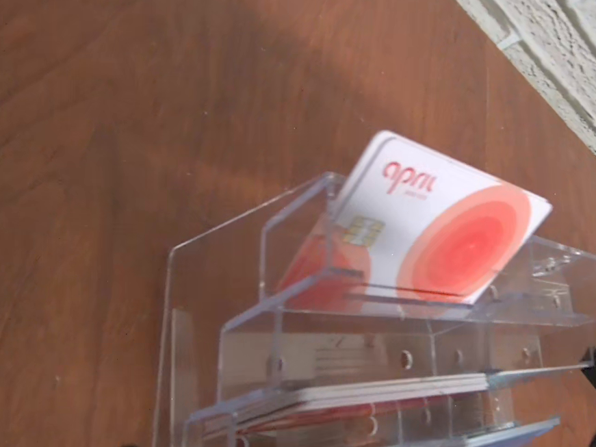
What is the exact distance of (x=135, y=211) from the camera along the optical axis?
0.617 ft

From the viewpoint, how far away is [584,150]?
0.49 m

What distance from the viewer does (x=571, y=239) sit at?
0.41 metres

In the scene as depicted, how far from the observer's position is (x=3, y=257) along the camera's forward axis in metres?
0.16

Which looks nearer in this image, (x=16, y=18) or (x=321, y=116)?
(x=16, y=18)

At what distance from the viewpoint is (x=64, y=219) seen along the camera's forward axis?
0.17 metres

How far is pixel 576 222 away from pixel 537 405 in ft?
0.65

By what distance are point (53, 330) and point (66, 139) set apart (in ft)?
0.20

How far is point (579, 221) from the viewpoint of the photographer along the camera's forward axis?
43.5 centimetres

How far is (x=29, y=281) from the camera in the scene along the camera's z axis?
0.542ft

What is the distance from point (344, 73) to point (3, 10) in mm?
161

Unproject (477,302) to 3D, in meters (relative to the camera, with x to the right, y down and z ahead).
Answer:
(0.071, 0.029, 0.175)

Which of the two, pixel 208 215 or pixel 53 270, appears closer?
pixel 53 270

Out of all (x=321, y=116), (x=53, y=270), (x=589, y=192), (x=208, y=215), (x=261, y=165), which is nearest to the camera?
(x=53, y=270)

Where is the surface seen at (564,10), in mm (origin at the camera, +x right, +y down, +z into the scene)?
(236, -176, 368)

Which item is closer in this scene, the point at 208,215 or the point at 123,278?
the point at 123,278

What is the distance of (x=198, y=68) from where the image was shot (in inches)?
8.51

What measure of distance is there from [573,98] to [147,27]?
43.9cm

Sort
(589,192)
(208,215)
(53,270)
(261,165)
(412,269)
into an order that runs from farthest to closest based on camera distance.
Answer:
(589,192) → (261,165) → (208,215) → (53,270) → (412,269)

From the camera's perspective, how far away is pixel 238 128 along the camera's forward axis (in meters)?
0.22

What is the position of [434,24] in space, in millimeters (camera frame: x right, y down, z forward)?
(107, -145, 344)

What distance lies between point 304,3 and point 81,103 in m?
0.14

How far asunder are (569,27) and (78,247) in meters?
0.42
